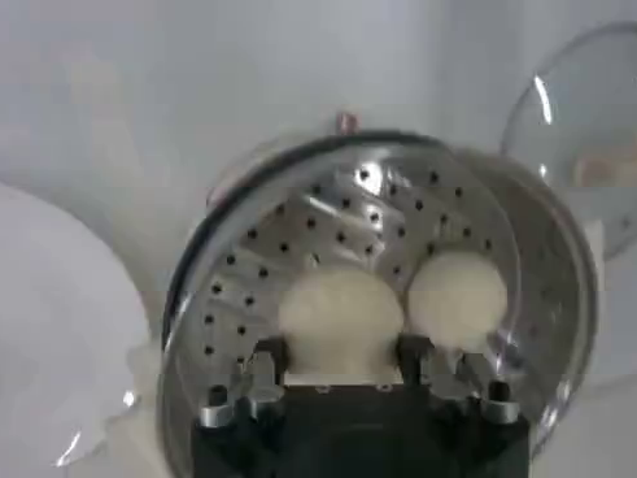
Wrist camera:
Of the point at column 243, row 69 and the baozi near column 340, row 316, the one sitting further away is the point at column 243, row 69.
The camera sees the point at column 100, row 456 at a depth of 462 millimetres.
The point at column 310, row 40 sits 396 millimetres from the camera.
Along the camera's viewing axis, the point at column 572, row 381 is 305 millimetres out.
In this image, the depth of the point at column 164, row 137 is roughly 387 millimetres.
